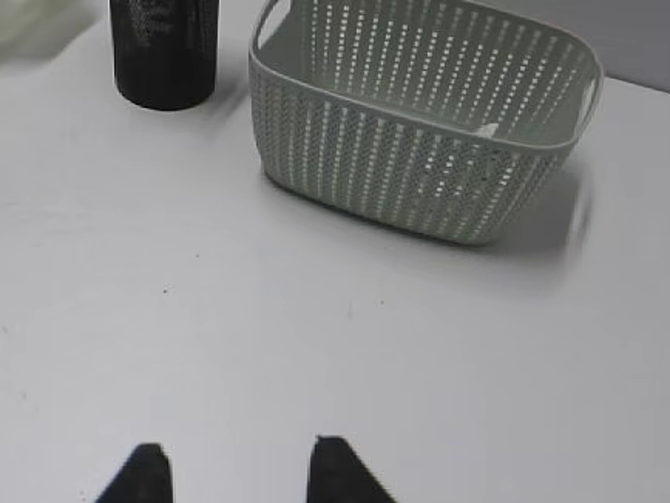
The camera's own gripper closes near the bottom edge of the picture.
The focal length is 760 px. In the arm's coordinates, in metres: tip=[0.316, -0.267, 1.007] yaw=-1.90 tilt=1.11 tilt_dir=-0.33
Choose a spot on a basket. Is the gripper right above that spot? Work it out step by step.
Basket: pixel (411, 150)
Going straight down, the gripper lands: below the image
Gap right in the image ~ 0.101 m
Gap up in the image ~ 0.298 m
Image right, in the arm's axes = (cos(yaw), sin(yaw)) = (cos(-1.90), sin(-1.90)) = (-0.323, -0.946)
Image up, in the arm's axes = (-sin(yaw), cos(yaw)) = (0.946, -0.323)
Move = gap right * image right + gap up * image up = 0.101 * (-0.323, -0.946) + 0.298 * (0.946, -0.323) = (0.249, -0.192) m
Goal = tip + move = (0.316, -0.267) + (0.249, -0.192) = (0.565, -0.459) m
Length of the move = sqrt(0.249**2 + (-0.192)**2) = 0.314 m
Lined up (within 0.02 m)? 0.314 >= 0.02, so no
